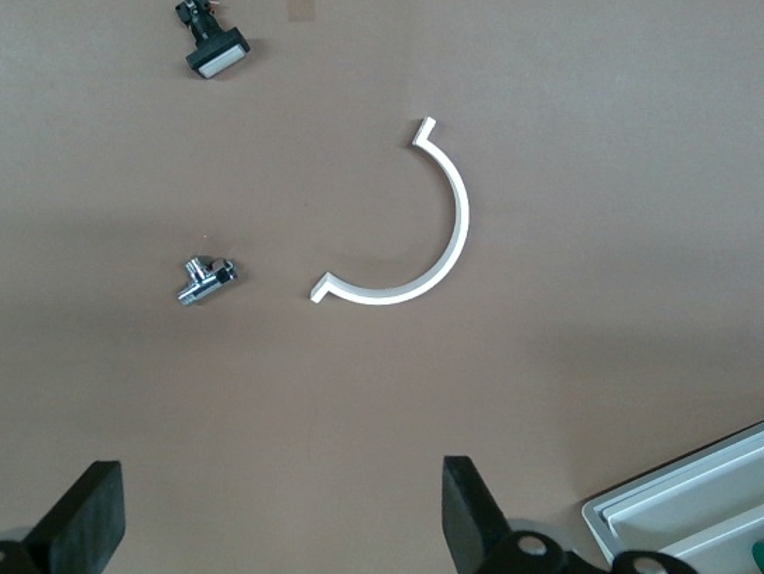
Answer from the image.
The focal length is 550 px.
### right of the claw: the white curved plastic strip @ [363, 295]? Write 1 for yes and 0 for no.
1

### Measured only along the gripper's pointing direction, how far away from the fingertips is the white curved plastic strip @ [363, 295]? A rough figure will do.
~34 cm

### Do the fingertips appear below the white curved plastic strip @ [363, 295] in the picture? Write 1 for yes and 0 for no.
1

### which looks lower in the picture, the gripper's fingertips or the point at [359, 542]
the point at [359, 542]

